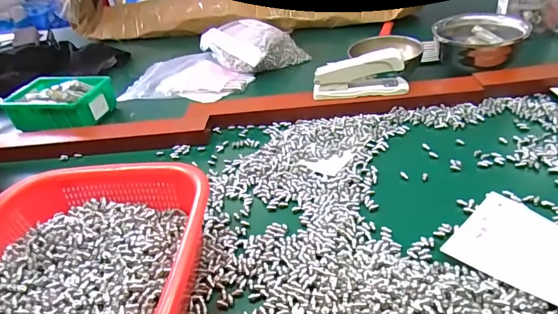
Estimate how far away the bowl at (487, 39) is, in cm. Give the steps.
Edges: (431, 29), (532, 29)
Physical span ≈ 15.1 cm
Apparent span = 532 − 431 = 101 px
Focal length ≈ 400 px
Depth = focal length × physical span / apparent span = 400 × 15.1 / 101 = 59.8 cm
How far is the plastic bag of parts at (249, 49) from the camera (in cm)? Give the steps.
Edges: (200, 40), (311, 58)
Physical span ≈ 20.7 cm
Apparent span = √((311 − 200)² + (58 − 40)²) = 112 px
Depth = focal length × physical span / apparent span = 400 × 20.7 / 112 = 73.9 cm
